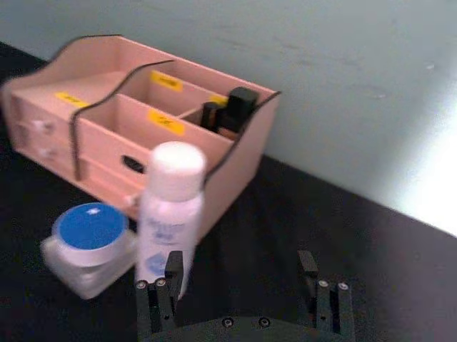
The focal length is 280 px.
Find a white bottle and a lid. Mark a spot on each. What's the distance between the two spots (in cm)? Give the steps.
White bottle: pixel (172, 199), depth ≈ 17.8 cm
Lid: pixel (176, 162), depth ≈ 17.1 cm
Offset across the image ≈ 2.4 cm
Depth offset = 17.8 - 17.1 = 0.7 cm
Distance = √(offset across the image² + depth offset²) = √(2.4² + 0.7²) = 2.5 cm
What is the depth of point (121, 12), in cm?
52.0
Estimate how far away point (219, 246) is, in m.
0.313
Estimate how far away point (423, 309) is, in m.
0.304
